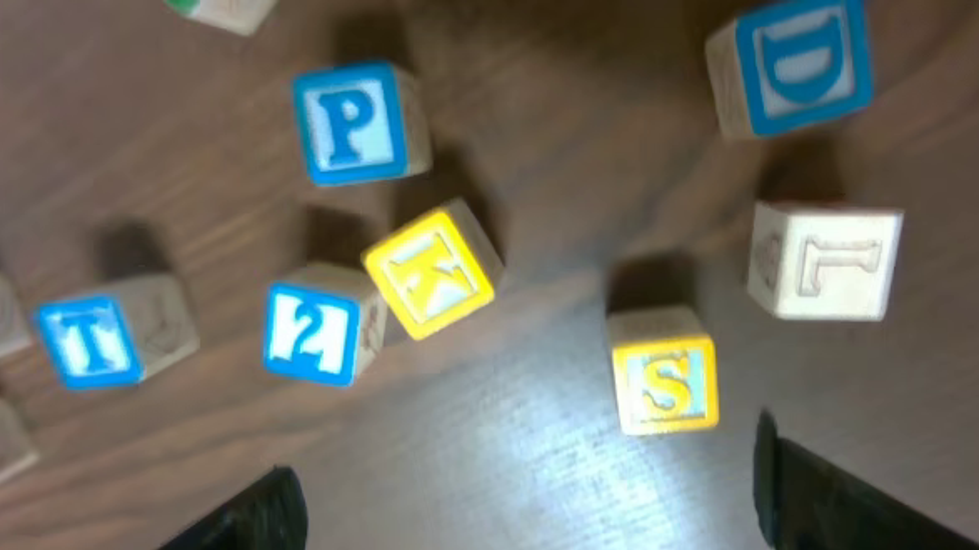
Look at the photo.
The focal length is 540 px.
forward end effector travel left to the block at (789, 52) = 0.079 metres
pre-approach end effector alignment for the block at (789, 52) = right 0.069 metres / up 0.071 metres
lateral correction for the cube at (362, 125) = left 0.043 metres
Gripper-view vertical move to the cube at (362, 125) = up
